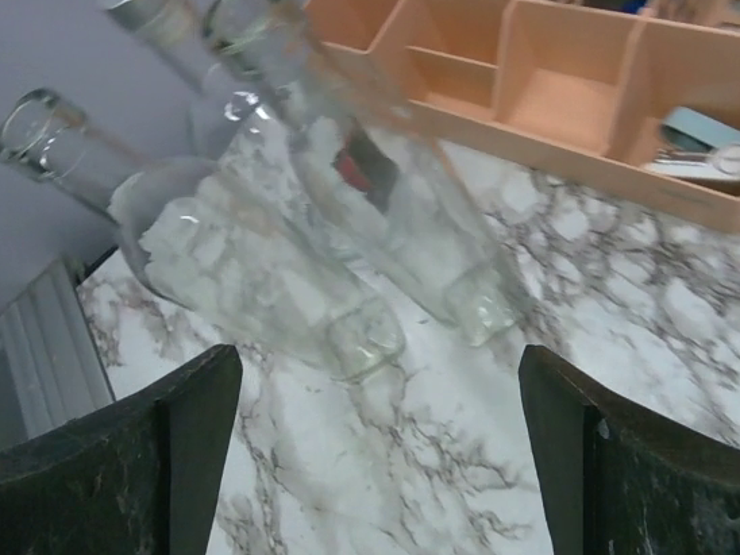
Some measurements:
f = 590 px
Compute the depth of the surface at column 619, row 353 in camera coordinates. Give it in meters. The camera is 0.334 meters from the surface at column 619, row 353.
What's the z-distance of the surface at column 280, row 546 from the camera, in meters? Around 0.383 meters.
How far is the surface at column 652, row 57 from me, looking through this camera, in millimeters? I'd estimate 326 millimeters.
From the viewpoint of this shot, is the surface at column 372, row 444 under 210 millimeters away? no
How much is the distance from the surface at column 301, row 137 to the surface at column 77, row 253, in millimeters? About 480 millimeters, straight-line.
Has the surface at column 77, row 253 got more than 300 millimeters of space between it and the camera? yes
